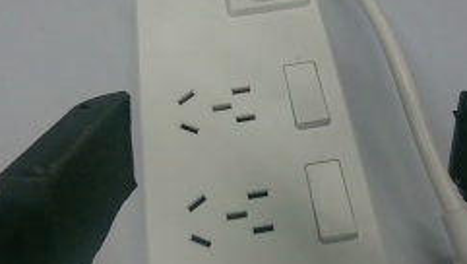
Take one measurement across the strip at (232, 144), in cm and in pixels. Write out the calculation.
Physical size ≈ 8.3 cm
Opposite edges: (145, 150), (354, 137)
Size in the image = sqrt((354 - 145)^2 + (150 - 137)^2) = 209 px
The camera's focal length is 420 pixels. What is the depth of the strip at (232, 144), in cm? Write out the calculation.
Distance = focal length * physical size / size in the image = 420 * 8.3 / 209 = 16.7 cm
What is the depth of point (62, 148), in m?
0.074
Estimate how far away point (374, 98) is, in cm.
20.1
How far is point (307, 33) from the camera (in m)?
0.187
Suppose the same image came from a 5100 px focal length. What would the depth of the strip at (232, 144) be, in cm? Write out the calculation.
Distance = focal length * physical size / size in the image = 5100 * 8.3 / 209 = 202.5 cm
